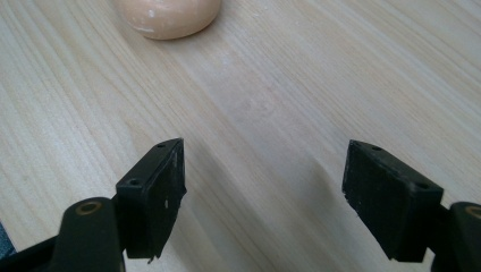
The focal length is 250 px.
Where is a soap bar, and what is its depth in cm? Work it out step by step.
Location: (165, 19)
Edge pixels: (125, 19), (212, 19)
Apparent size = 212 - 125 = 87 px
Physical size ≈ 4.3 cm
Depth = focal length * physical size / apparent size = 250 * 4.3 / 87 = 12.4 cm
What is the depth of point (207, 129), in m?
0.12
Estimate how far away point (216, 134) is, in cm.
12.1
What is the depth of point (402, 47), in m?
0.13
